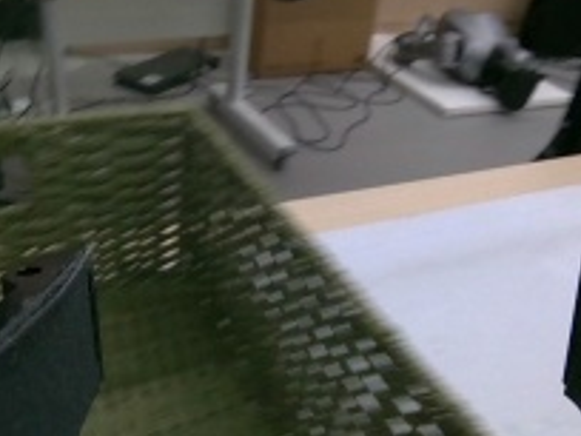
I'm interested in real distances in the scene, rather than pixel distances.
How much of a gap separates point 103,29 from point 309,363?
173.8 centimetres

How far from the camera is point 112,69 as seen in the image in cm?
236.5

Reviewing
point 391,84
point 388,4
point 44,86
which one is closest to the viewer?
point 44,86

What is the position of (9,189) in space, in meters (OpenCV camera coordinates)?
(-0.735, -0.074, 1.603)

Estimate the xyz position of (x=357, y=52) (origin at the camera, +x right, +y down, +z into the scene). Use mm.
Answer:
(278, -689, 2646)

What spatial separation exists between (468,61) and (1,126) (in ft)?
8.078

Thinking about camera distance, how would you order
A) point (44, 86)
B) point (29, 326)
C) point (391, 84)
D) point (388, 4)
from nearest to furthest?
point (29, 326) < point (44, 86) < point (391, 84) < point (388, 4)

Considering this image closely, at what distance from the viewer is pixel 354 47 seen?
262.2cm

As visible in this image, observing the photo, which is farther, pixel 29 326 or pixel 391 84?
pixel 391 84

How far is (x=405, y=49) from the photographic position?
270.5 centimetres

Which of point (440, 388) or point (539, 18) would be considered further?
point (539, 18)

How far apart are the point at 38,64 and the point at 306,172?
1.180 m

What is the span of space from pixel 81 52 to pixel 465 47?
1.533 metres

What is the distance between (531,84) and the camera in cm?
244.4

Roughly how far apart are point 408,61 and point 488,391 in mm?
2513

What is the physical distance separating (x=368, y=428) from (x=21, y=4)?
262.3cm

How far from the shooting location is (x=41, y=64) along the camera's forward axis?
2345 mm

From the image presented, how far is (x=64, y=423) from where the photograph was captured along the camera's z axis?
8.2 centimetres

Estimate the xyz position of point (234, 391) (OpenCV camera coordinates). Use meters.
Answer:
(-0.029, 0.092, 0.322)

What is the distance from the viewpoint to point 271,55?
97.41 inches

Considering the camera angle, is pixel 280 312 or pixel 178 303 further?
pixel 178 303

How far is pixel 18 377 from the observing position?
0.231 feet

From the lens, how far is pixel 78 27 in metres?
1.754
